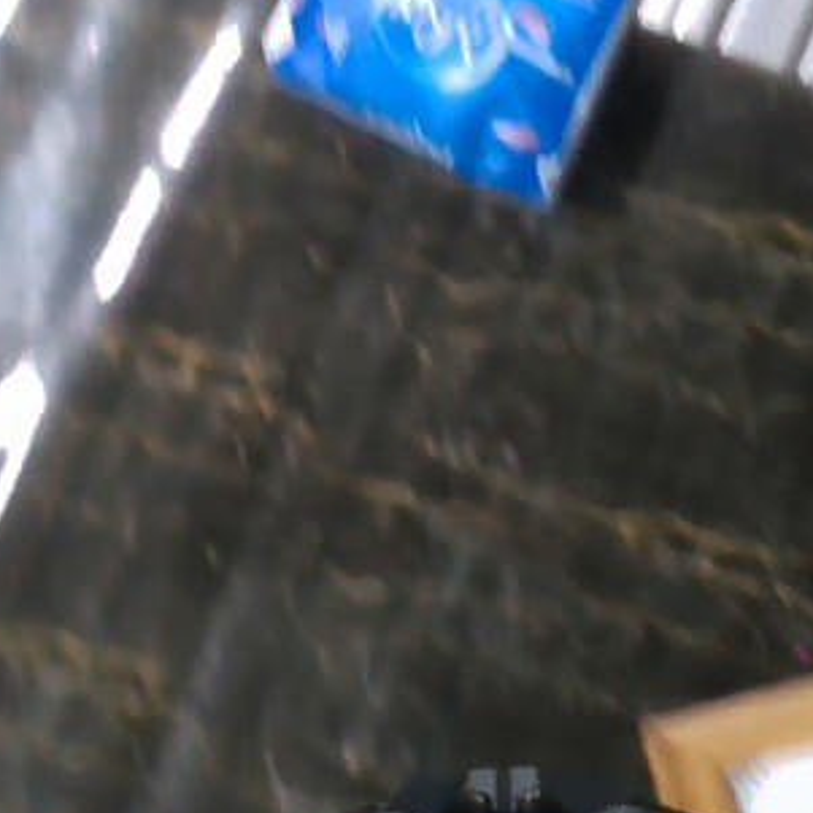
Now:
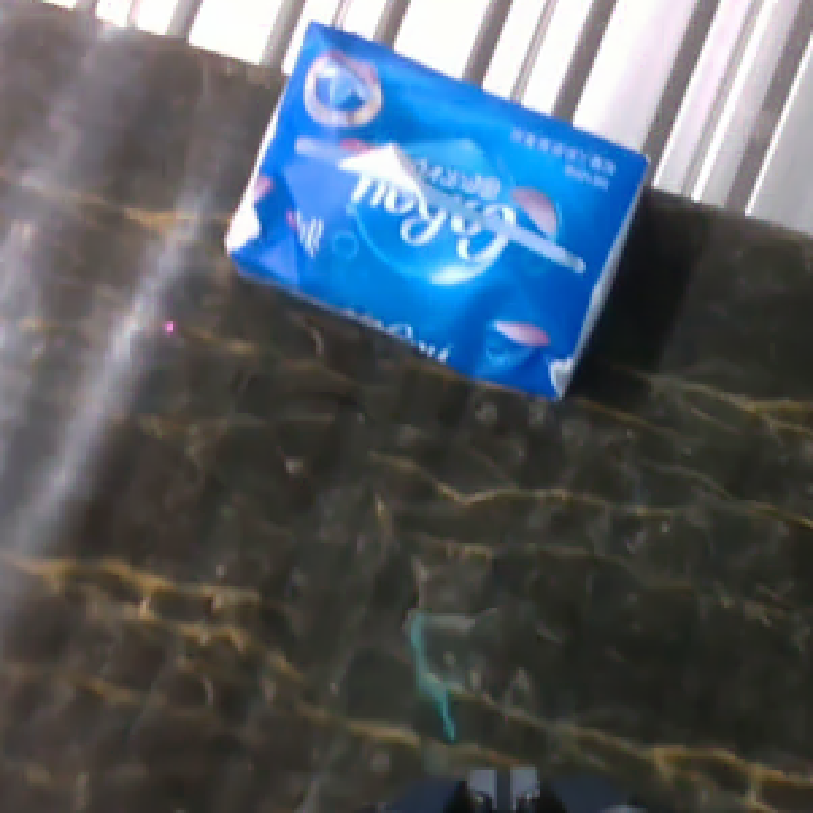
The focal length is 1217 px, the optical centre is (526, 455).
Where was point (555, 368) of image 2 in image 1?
[545, 172]
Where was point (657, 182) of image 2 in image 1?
[643, 13]
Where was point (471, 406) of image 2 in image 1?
[473, 215]
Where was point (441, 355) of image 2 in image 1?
[445, 151]
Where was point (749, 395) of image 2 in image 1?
[715, 209]
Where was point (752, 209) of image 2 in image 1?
[726, 43]
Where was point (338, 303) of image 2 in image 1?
[358, 103]
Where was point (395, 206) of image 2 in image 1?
[410, 16]
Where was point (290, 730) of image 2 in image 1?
[305, 486]
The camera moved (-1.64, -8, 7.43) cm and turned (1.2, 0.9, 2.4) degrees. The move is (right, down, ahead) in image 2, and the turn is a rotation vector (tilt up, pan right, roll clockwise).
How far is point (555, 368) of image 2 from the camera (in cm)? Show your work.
In image 1: (545, 172)
Lens distortion: small
Without the rotation = (545, 172) rotated by (-1.2, -0.9, -2.4) degrees = (515, 199)
Parallax in y = 199 - 368 = -169 px
Pixels from centre = 199 - 455 = -256 px
Depth = (focal length * move down - pixels from centre * move ahead) / parallax = (1217 * (-8) - (-256) * 7.43) / (-169) = (-9736 - (-1902.08)) / (-169) = -7833.92 / (-169) = 46.4 cm
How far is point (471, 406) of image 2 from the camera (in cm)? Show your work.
In image 1: (473, 215)
Lens distortion: small
Without the rotation = (473, 215) rotated by (-1.2, -0.9, -2.4) degrees = (445, 244)
Parallax in y = 244 - 406 = -162 px
Pixels from centre = 244 - 455 = -211 px
Depth = (focal length * move down - pixels from centre * move ahead) / parallax = (1217 * (-8) - (-211) * 7.43) / (-162) = (-9736 - (-1567.73)) / (-162) = -8168.27 / (-162) = 50.4 cm
